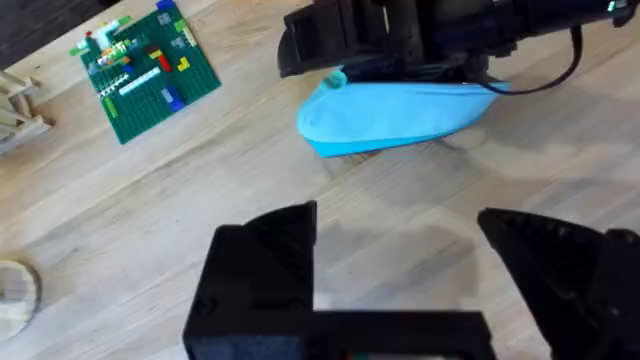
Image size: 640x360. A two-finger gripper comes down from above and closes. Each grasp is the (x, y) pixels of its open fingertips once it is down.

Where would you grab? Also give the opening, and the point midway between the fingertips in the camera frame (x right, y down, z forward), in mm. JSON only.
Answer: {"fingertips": [[174, 124], [179, 77]], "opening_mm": 68, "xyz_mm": [-192, -115, 500]}

